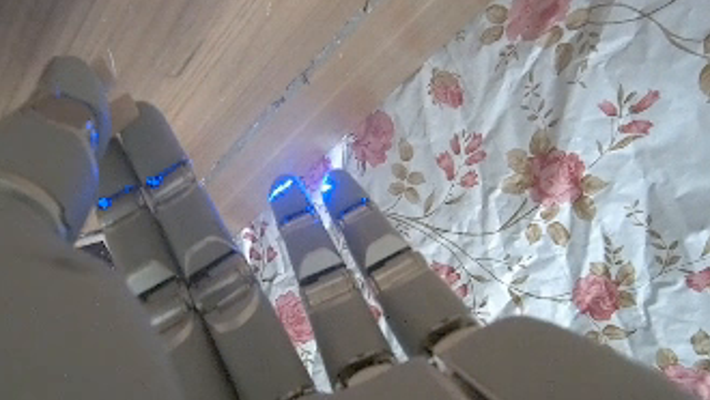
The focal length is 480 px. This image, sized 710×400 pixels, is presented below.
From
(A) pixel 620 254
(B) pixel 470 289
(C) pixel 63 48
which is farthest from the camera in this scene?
(B) pixel 470 289

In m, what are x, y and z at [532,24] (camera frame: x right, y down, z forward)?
(0.172, -0.157, 0.555)

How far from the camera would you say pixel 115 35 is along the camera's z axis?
189mm

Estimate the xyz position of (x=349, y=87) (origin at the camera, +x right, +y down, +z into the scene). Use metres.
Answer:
(-0.009, -0.094, 0.475)

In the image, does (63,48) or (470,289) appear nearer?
(63,48)

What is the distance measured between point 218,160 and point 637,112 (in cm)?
39.6

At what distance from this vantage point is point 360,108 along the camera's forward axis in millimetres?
577

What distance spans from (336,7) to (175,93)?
113 millimetres

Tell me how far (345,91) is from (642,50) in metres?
0.27

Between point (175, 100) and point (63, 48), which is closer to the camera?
point (63, 48)

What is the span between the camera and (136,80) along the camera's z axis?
223 millimetres

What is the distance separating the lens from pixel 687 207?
1.674 feet

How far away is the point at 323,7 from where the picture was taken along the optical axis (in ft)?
0.99

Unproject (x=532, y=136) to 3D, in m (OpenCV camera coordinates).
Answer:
(0.180, -0.056, 0.558)

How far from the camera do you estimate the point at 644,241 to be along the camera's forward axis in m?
0.53

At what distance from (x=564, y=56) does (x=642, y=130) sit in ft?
0.32

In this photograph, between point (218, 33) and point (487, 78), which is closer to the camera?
point (218, 33)

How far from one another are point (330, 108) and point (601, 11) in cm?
26.7

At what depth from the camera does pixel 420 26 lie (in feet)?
1.54

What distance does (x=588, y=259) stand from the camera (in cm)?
54.8

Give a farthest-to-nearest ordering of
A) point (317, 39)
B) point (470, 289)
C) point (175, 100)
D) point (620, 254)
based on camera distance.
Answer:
1. point (470, 289)
2. point (620, 254)
3. point (317, 39)
4. point (175, 100)

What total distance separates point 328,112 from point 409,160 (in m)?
0.15

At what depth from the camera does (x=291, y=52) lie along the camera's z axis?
1.052 feet
